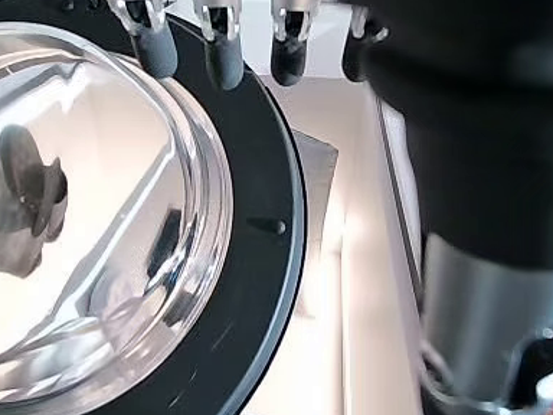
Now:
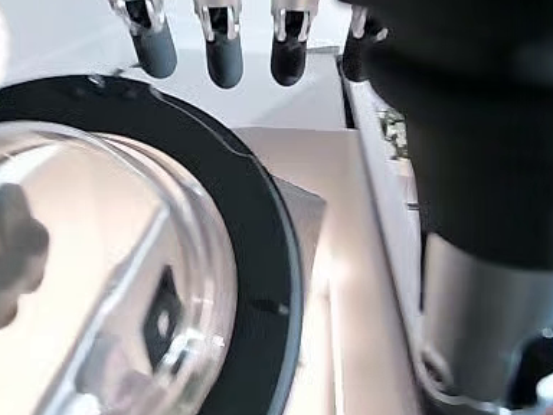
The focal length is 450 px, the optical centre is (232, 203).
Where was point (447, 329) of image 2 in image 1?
on the gripper
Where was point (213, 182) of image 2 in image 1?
[214, 100]
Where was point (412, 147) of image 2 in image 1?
on the gripper
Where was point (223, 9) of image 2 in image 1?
on the gripper
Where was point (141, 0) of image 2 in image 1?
on the gripper
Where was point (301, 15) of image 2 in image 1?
on the gripper
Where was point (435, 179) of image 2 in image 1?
on the gripper
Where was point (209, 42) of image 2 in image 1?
on the gripper
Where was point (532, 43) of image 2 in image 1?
on the gripper
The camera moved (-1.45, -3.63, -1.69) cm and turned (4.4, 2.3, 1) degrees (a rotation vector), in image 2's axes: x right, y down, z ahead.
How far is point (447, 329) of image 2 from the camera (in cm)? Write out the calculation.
Same point in image 1: it moves with the camera, so can't triangulate
Depth by eye ≈ 7.2 cm
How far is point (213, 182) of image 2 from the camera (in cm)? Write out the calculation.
Same point in image 1: (214, 100)
Lens distortion: small
Without the rotation = (214, 100) rotated by (-4.4, -2.3, -1) degrees = (195, 136)
Parallax in y = 136 - 182 = -46 px
Pixels from centre = 136 - 203 = -67 px
Depth = (focal length × move down - pixels from centre × move ahead) / parallax = (450 × (-3.63) - (-67) × (-1.69)) / (-46) = (-1633.5 - 113.23) / (-46) = -1746.73 / (-46) = 38.0 cm
